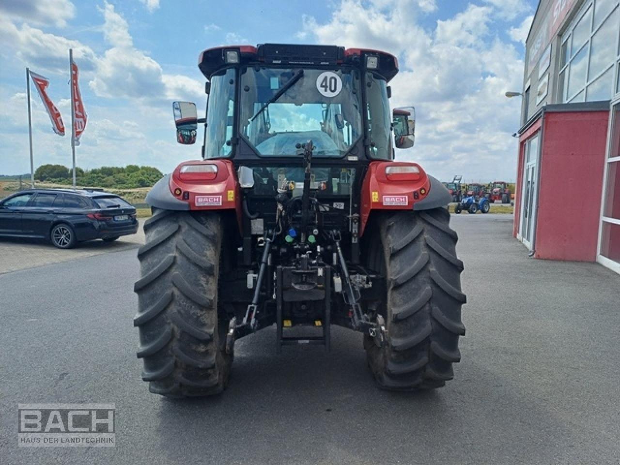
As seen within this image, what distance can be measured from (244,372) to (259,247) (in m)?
1.10

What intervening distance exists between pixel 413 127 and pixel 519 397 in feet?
8.40

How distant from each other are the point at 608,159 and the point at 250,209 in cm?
872

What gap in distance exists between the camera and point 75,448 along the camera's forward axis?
2.74 m

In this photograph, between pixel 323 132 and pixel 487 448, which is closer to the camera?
pixel 487 448

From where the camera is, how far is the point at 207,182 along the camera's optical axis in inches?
125

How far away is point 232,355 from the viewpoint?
3611 millimetres

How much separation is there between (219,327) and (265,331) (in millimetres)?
1498

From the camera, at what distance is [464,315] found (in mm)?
5793

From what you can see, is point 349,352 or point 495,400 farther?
point 349,352

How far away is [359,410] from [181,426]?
1.23 meters

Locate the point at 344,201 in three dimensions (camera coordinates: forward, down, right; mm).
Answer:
(3732, -261, 290)

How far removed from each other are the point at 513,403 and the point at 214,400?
223 centimetres

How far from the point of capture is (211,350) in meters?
2.92

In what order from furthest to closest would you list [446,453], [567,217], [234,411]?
[567,217], [234,411], [446,453]

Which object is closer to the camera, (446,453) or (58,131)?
(446,453)

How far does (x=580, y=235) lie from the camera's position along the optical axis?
975cm

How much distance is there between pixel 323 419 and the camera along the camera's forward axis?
3.06 meters

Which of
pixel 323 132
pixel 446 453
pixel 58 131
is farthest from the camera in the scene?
pixel 58 131

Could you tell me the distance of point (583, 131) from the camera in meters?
9.51

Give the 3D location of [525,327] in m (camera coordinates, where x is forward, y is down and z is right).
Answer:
(5.26, 1.12, 2.55)

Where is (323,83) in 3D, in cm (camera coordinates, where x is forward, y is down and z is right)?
(365, -122, 11)

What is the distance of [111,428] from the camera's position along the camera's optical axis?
2.96 meters
